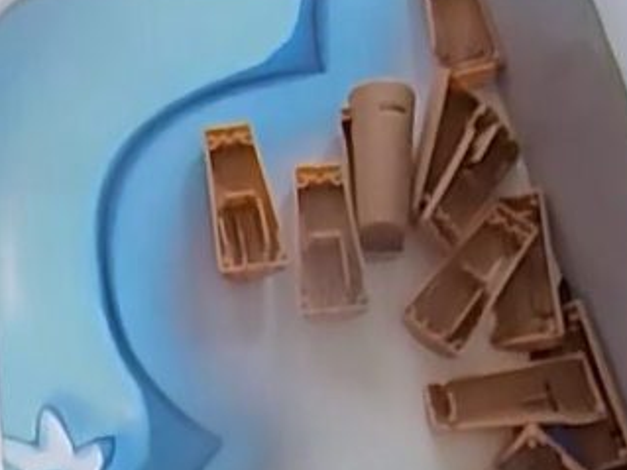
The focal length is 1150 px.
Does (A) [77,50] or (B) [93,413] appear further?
(A) [77,50]

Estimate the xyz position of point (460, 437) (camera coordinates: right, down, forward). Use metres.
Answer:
(0.043, 0.060, 0.342)

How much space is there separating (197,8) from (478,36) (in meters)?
0.095

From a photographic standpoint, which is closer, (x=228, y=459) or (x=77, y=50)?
(x=228, y=459)

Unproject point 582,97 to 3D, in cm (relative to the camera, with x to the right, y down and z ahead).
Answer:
(8.6, -4.4, 37.8)

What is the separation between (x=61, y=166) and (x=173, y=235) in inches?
1.76

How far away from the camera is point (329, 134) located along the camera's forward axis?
0.372 meters

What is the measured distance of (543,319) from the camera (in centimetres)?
36.0

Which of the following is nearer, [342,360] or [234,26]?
[342,360]

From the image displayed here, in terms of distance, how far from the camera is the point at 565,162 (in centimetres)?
37.9

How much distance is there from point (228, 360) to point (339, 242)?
5.1cm

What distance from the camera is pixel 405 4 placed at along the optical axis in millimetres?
400

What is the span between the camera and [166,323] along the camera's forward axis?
0.343m

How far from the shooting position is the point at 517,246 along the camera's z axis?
366 mm

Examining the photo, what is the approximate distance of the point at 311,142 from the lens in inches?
14.68

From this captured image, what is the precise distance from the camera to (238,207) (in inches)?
13.97

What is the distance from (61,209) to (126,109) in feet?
0.134

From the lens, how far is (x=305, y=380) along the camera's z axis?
1.133 ft

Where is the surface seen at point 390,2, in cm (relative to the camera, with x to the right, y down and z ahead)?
(2.6, -8.0, 40.1)

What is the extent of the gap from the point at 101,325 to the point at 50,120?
0.245 ft

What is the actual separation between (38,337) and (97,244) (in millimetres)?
35
